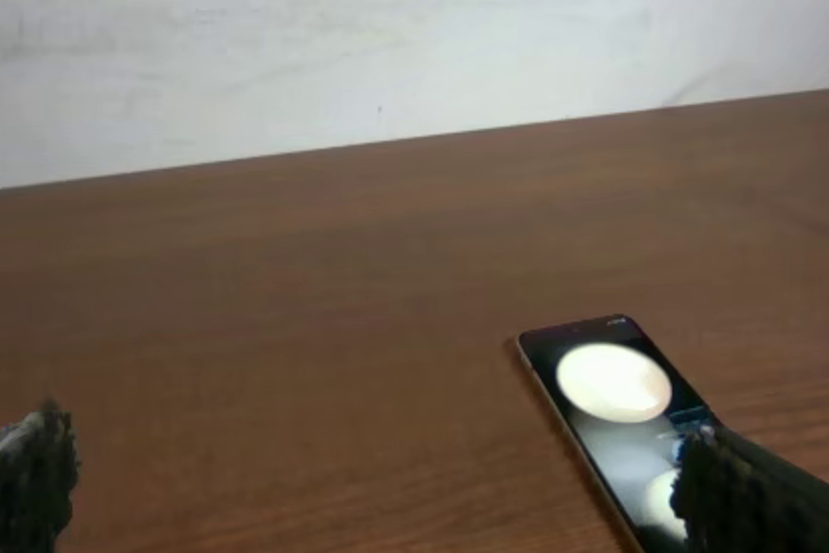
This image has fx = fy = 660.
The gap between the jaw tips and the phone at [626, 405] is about 0.260 metres.
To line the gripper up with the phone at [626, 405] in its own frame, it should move 0.117 metres right and 0.148 metres down.
